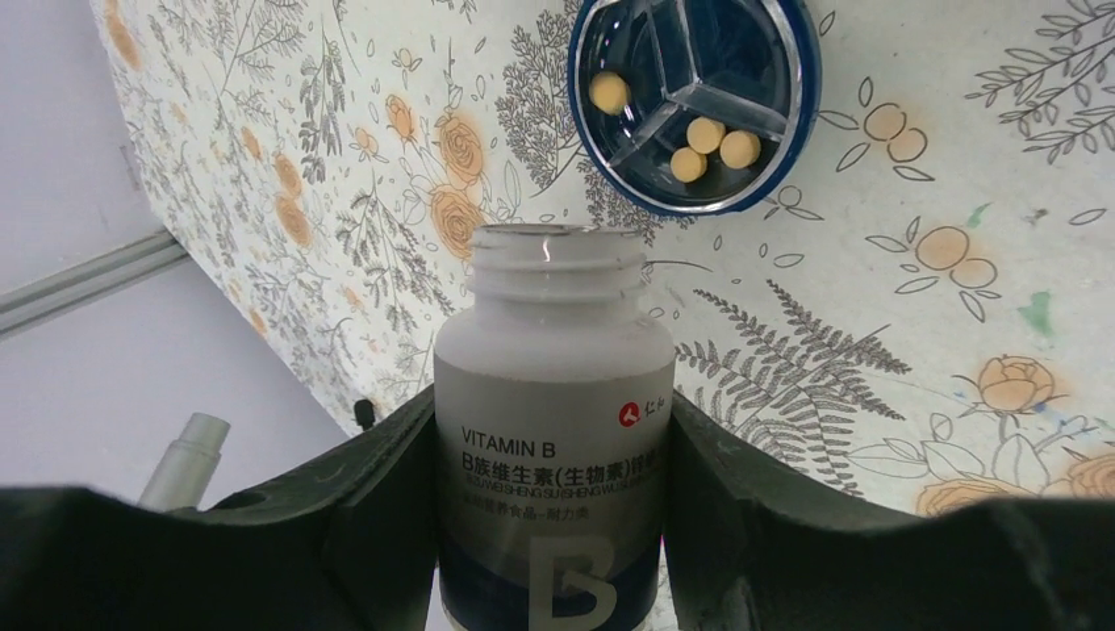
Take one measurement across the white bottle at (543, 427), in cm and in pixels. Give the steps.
True size: about 4.6 cm
Edge pixels: (437, 427), (668, 427)
Size in pixels = 668 - 437 = 231 px
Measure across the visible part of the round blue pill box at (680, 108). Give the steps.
True size: about 7.3 cm
Edge pixels: (569, 108), (817, 108)
Size in pixels = 817 - 569 = 248 px
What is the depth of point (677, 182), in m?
0.173
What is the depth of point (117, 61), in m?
0.449
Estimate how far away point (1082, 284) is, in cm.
13.3
